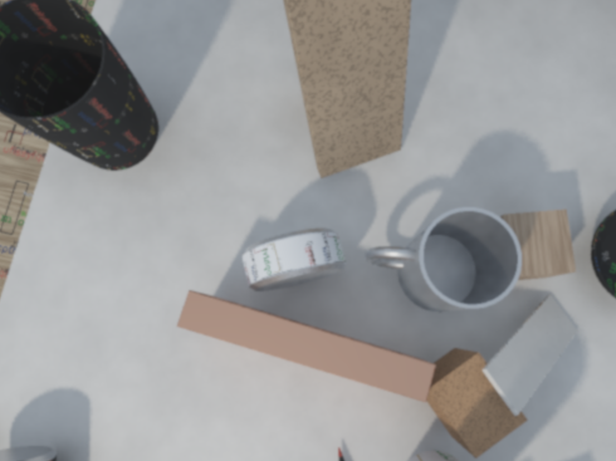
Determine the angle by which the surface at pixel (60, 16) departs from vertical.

approx. 1 degree

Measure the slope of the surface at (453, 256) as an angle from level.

approx. 0 degrees

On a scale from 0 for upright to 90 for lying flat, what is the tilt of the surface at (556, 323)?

approx. 55 degrees

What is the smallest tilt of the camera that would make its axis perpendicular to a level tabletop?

approx. 11 degrees

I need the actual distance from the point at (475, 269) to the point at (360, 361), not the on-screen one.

approx. 16.0cm

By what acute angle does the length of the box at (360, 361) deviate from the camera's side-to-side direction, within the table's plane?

approx. 17 degrees

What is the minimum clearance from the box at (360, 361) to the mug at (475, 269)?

approx. 4.5cm

